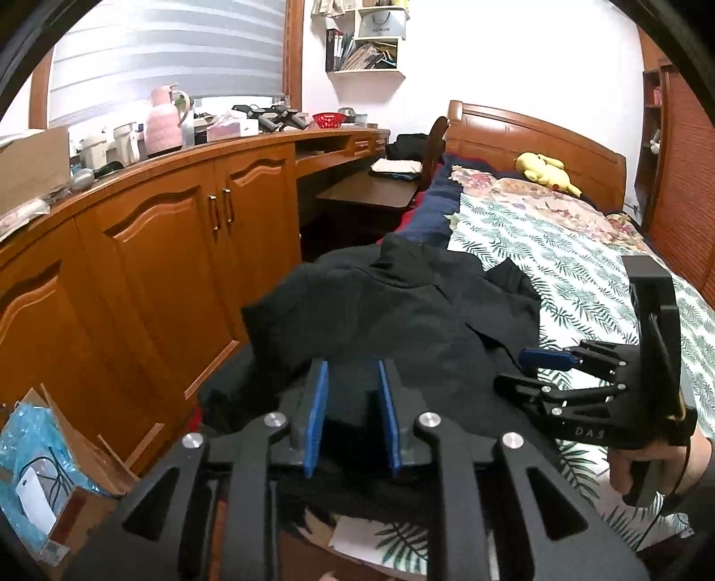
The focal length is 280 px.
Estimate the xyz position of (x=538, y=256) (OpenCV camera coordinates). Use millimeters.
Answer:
(495, -109, 617)

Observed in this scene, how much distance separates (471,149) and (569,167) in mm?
749

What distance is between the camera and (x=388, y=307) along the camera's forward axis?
0.592 feet

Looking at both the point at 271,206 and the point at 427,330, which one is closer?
the point at 427,330

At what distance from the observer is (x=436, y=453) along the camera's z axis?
0.07 m

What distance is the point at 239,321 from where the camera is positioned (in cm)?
89.3

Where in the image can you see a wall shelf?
(367, 40)

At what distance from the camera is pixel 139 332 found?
20.21 inches

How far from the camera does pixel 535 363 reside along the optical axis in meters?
0.21

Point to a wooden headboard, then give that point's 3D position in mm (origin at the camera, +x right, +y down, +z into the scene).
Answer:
[536, 138], at (1261, -1099, 1359)

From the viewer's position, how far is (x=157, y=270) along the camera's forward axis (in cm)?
53.0

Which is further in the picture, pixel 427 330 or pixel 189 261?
pixel 189 261

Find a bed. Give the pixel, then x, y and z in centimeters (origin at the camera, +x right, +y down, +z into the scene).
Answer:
[581,250], at (78.3, -16.3, 70.1)

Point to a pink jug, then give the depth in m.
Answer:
(165, 120), 0.579 m

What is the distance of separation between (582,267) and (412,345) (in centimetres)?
76.1

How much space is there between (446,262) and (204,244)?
62.9 cm

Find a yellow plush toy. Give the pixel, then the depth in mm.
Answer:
(544, 172), 1281 mm

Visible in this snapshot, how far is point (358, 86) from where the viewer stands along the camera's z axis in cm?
167.8

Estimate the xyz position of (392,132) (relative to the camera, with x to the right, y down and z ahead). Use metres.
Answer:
(0.291, -1.266, 1.838)

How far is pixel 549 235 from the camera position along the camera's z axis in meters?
0.77

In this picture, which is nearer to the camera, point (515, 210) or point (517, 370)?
point (517, 370)

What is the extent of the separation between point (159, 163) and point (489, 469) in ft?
2.25
